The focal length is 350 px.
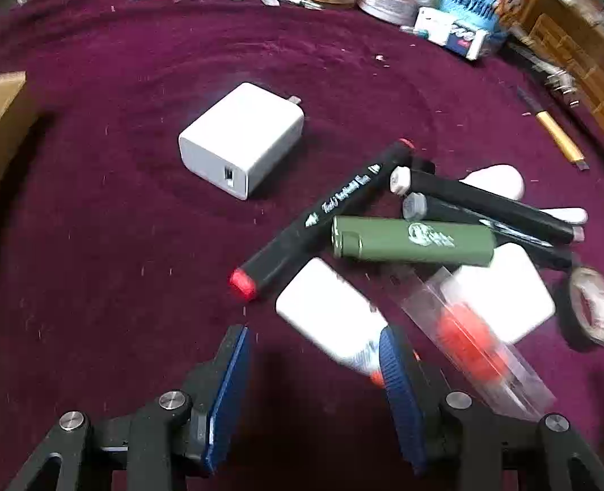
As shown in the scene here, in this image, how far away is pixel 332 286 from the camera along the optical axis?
0.157 m

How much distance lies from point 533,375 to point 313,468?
111 millimetres

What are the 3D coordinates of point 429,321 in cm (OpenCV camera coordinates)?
(6.1, 3.6, 15.6)

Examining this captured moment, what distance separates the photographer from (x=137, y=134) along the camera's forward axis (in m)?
0.198

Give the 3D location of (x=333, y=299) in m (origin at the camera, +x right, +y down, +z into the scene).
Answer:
(0.014, 0.024, 0.154)

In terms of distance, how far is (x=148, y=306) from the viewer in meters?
0.148

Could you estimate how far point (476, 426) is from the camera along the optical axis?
0.196 feet

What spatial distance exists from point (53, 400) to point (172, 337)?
0.224ft

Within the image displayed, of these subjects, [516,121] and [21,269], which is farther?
[516,121]

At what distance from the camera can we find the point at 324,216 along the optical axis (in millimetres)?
172

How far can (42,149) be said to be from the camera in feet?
0.595

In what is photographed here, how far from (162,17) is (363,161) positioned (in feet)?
0.872

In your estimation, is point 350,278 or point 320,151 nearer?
point 350,278

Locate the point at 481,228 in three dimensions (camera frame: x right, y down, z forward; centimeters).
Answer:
(8.8, -0.9, 15.5)

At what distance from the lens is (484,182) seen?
0.625 ft

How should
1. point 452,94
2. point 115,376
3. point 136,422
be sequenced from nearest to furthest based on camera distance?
point 136,422 → point 115,376 → point 452,94

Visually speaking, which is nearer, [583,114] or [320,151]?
[320,151]

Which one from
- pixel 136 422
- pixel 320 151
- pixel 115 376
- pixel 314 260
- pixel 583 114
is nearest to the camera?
pixel 136 422

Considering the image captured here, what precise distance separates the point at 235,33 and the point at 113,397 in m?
0.302

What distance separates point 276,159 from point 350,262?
70mm

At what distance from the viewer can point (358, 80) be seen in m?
0.260

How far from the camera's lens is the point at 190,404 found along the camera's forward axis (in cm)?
7.0

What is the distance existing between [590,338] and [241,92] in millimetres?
261
